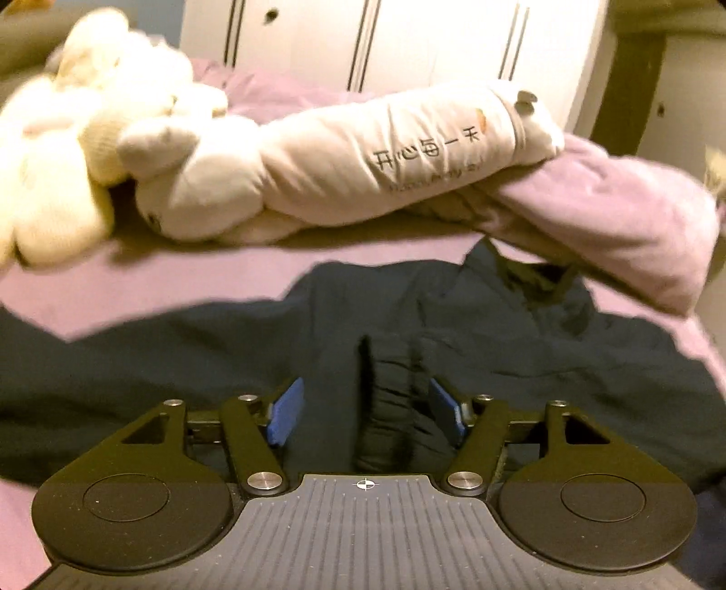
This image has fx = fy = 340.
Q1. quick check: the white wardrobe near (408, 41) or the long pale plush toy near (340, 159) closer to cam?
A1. The long pale plush toy.

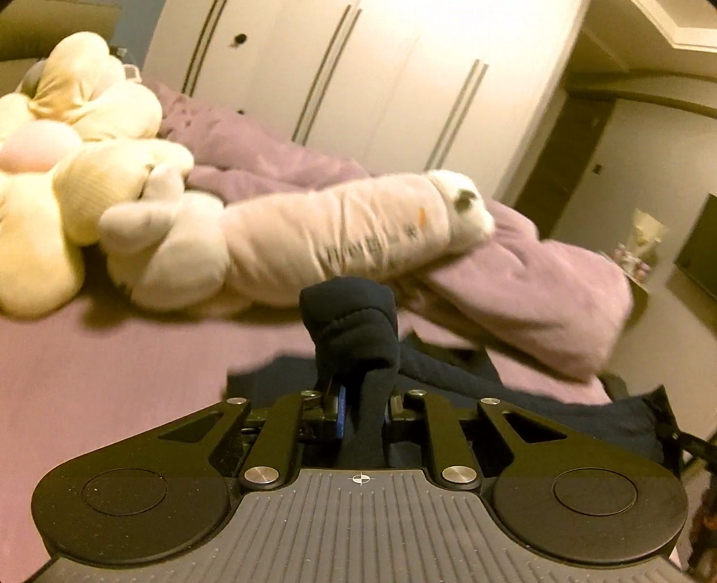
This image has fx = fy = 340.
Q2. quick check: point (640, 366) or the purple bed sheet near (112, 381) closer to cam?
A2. The purple bed sheet near (112, 381).

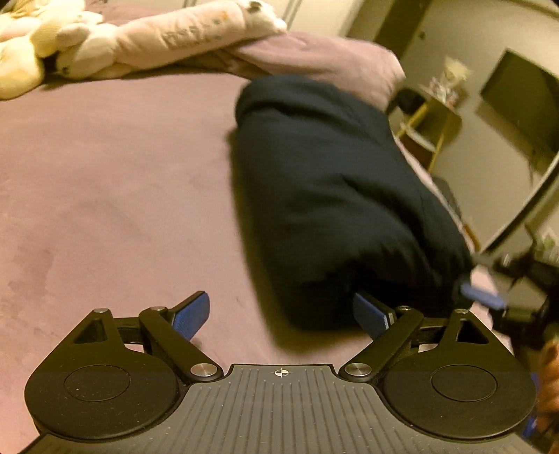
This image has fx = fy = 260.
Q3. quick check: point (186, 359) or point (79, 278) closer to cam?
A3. Point (186, 359).

